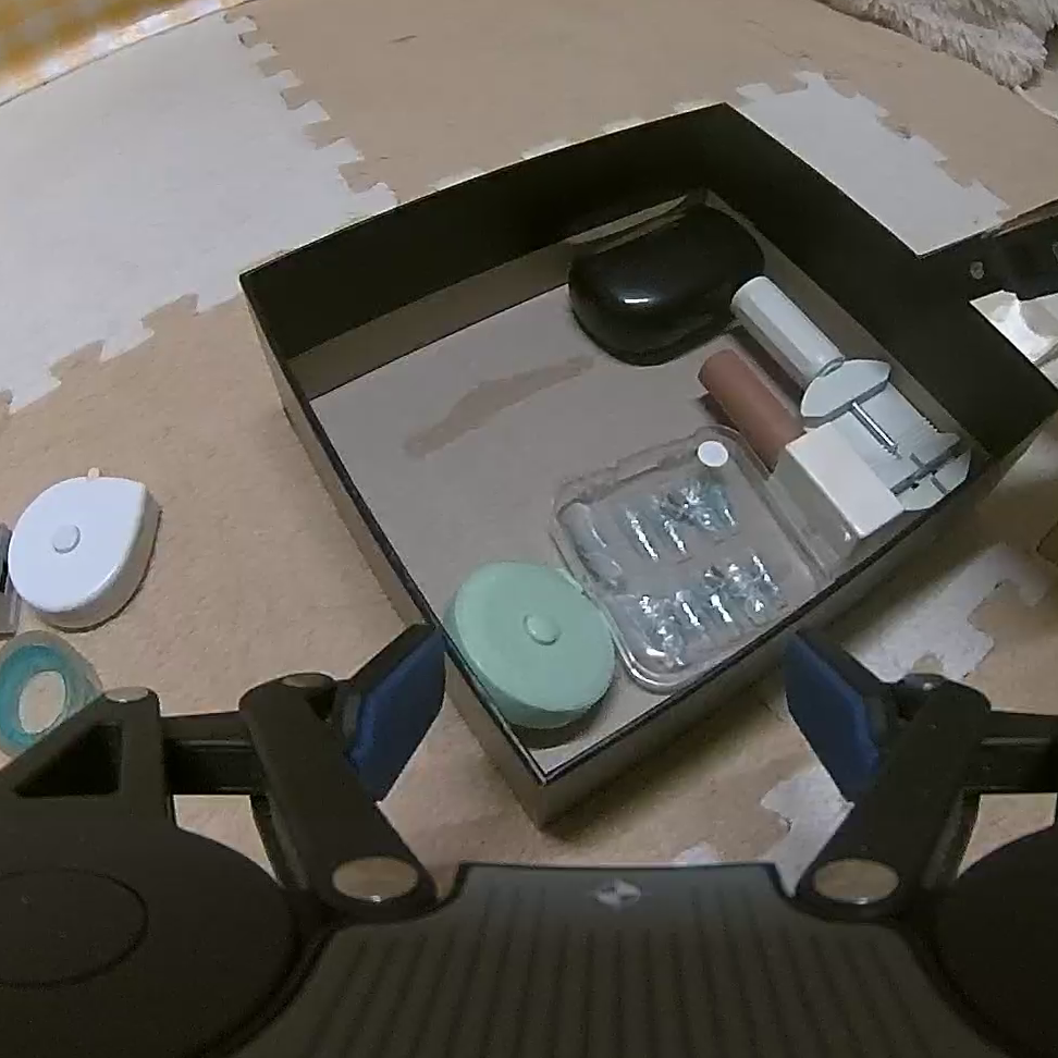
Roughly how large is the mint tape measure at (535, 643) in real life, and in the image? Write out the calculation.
Physical span ≈ 5.1 cm
Edges: (487, 565), (583, 720)
Span in the image = √((583 − 487)² + (720 − 565)²) = 182 px
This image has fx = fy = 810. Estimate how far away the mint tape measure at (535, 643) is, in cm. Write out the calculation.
Depth = focal length × physical span / span in the image = 810 × 5.1 / 182 = 22.7 cm
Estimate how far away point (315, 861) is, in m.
0.063
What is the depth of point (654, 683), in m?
0.236
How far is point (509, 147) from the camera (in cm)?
38.3
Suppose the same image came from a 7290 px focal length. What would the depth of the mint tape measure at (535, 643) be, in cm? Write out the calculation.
Depth = focal length × physical span / span in the image = 7290 × 5.1 / 182 = 204.3 cm
